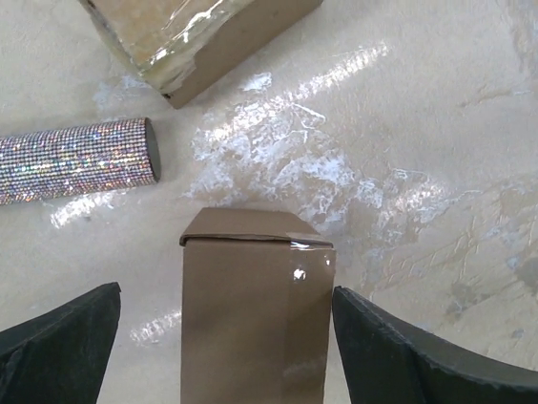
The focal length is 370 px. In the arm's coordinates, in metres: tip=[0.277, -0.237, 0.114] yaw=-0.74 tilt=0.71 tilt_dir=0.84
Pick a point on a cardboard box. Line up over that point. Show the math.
Cardboard box: at (258, 267)
Where the gripper would land: (225, 293)
Error right in the image: about 0.013 m
Error up in the image: about 0.011 m
Image right, in the arm's axes = (cos(yaw), sin(yaw)) = (cos(-0.74), sin(-0.74)) = (0.738, -0.674)
Image up, in the arm's axes = (-sin(yaw), cos(yaw)) = (0.674, 0.738)
Move = error right * image right + error up * image up = 0.013 * (0.738, -0.674) + 0.011 * (0.674, 0.738) = (0.017, -0.001) m
Target = tip + move = (0.277, -0.237) + (0.017, -0.001) = (0.294, -0.238) m
Length of the move = sqrt(0.017^2 + (-0.001)^2) = 0.017 m
Already lined up (within 0.02 m)? 0.017 < 0.02, so yes
